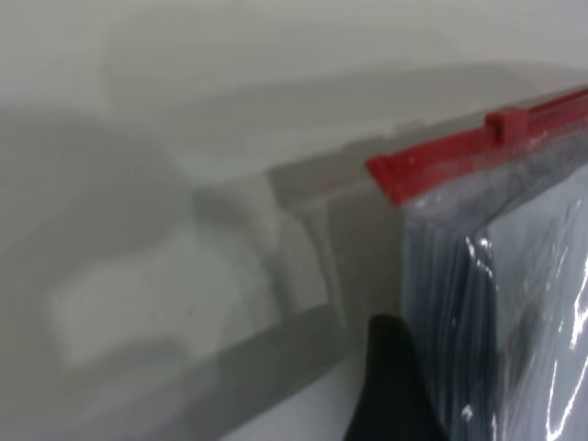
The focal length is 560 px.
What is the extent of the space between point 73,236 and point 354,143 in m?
0.080

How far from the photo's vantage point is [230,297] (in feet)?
0.435

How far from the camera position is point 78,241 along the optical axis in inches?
4.45

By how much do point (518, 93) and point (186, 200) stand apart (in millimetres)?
139

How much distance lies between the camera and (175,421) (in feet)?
0.409

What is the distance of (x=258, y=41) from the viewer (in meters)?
0.141

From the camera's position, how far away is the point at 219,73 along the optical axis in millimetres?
133

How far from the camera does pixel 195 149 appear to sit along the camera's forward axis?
0.128 meters

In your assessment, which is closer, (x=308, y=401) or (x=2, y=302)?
(x=2, y=302)

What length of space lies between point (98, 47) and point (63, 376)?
0.220ft

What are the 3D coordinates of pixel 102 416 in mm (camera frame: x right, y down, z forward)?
(-40, 39, 116)

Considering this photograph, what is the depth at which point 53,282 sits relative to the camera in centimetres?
11.1

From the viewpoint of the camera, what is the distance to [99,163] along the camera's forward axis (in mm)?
115

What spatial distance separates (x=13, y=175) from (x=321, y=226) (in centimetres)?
7.4

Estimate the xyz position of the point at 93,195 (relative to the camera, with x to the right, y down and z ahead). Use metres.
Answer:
(-0.042, -0.006, 0.115)
